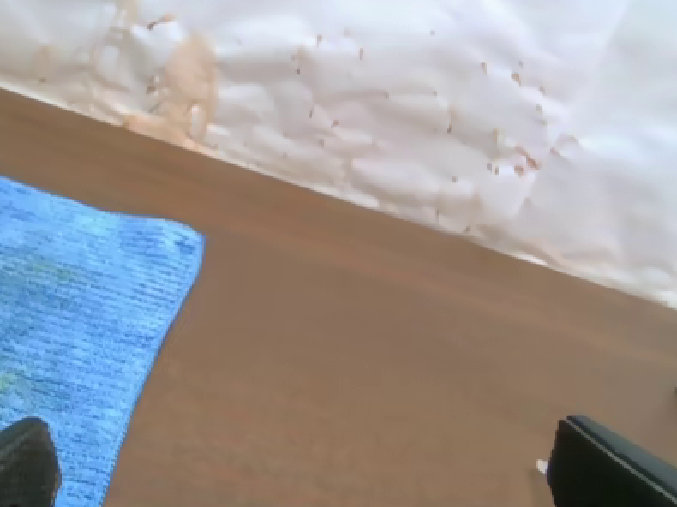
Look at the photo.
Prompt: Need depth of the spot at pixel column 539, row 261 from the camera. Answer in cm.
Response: Somewhere near 67.3cm.

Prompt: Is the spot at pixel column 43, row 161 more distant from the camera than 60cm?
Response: No.

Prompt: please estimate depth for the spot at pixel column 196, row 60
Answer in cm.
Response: Estimated at 55.1cm.

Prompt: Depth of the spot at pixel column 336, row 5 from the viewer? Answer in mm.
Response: Estimated at 537mm.

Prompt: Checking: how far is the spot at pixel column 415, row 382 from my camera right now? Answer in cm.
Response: It's roughly 40.1cm from the lens.

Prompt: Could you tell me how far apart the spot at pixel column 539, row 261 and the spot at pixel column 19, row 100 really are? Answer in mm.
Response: Somewhere around 599mm.

